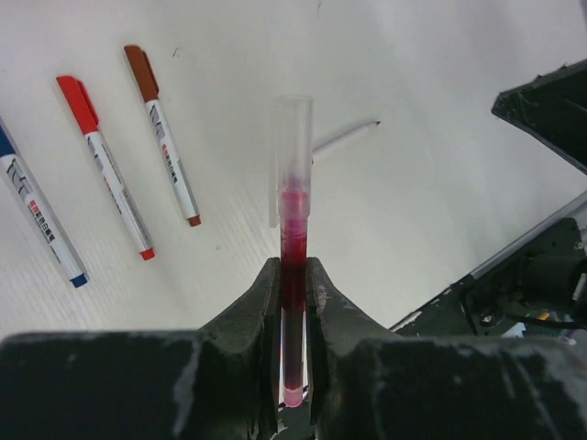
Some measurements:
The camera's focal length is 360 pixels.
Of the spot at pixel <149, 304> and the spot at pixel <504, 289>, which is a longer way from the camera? spot at pixel <504, 289>
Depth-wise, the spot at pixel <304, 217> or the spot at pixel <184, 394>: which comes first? spot at pixel <184, 394>
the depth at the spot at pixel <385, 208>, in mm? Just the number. 352
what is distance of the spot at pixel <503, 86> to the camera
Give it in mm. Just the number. 406
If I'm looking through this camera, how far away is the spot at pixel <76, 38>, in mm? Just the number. 255
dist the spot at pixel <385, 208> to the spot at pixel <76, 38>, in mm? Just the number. 290
